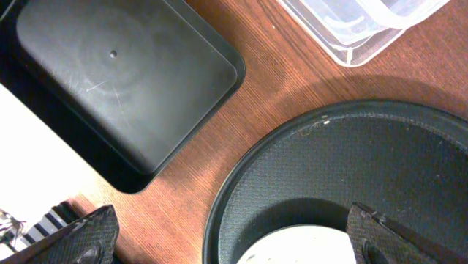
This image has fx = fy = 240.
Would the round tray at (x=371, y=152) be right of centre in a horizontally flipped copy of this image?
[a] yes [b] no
[b] no

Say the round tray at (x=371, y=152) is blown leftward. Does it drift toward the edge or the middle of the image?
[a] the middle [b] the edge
[a] the middle

